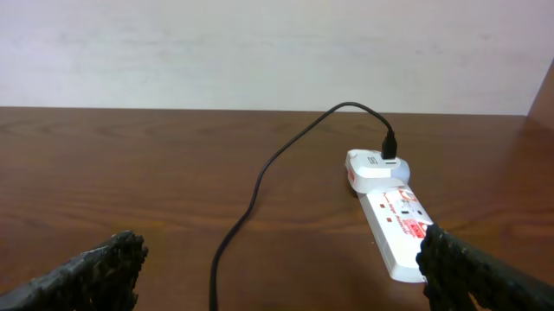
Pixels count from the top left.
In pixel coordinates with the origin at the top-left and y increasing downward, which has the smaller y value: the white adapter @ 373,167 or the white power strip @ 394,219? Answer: The white adapter.
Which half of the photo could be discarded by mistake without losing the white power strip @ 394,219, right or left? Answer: Left.
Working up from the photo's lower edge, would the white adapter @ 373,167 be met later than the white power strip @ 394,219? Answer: Yes.
